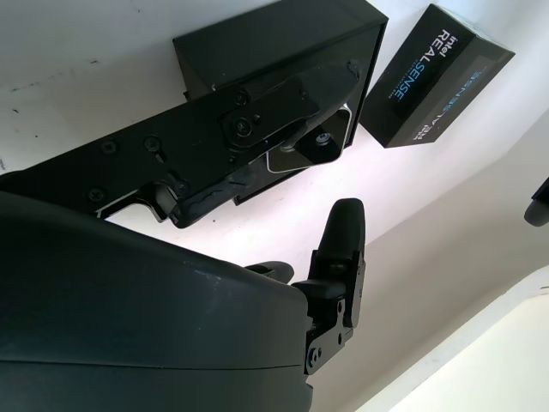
Operator: Camera-to-point x=497, y=221 range?
Robot: ~1031 mm.
Operator: For this photo, is the box at x=258, y=44 or the lid at x=437, y=77 closer to the camera?
Robot: The box.
Operator: Check the photo: how much farther is point x=401, y=172 than point x=377, y=105?
Robot: ~207 mm.
Operator: Point x=491, y=28 is how far from the camera?
Robot: ~282 mm.
Operator: what is distance of point x=349, y=360 to the camera
Robot: ~923 mm.
Operator: If I'm looking through this camera, how far away is point x=276, y=258?
Robot: ~432 mm.
